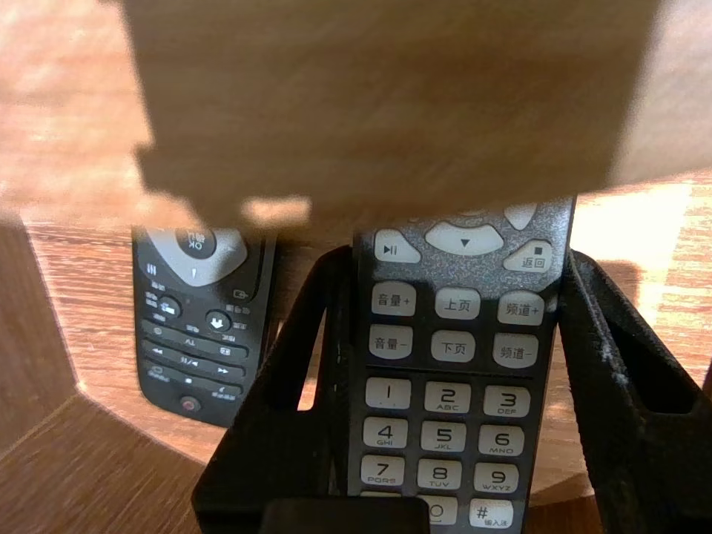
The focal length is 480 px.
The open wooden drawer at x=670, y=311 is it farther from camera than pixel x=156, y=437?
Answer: No.
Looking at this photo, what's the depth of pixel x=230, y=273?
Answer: 15.6 centimetres.
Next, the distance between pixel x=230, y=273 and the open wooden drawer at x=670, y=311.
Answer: 13.9 centimetres.
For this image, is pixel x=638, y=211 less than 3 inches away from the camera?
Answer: No.
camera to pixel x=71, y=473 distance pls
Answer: 19.8 centimetres.
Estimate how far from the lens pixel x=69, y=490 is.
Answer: 19.4 centimetres.
